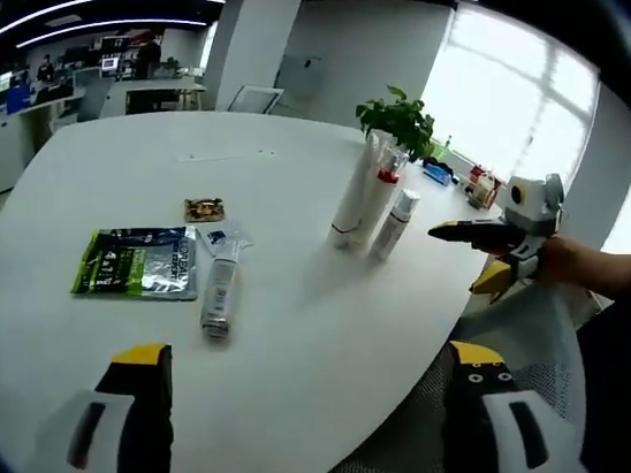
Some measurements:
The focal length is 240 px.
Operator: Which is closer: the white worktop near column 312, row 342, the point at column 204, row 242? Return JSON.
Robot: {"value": "white worktop near column 312, row 342"}
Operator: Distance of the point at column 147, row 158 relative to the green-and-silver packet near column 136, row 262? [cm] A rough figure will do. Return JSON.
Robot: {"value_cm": 34}
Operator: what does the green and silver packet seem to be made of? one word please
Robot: foil
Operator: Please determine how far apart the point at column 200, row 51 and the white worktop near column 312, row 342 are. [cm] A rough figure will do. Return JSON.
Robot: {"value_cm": 602}
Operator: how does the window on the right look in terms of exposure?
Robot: very bright and washed out
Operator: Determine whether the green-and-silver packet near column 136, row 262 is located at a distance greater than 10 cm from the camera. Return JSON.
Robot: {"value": true}
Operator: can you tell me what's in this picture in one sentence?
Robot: a white table in an office with a green and silver packet, a small gold-brown packet, some bottles and a leafy plant on it, with gripper fingers at the bottom and another gripper by someone's arm on the right.
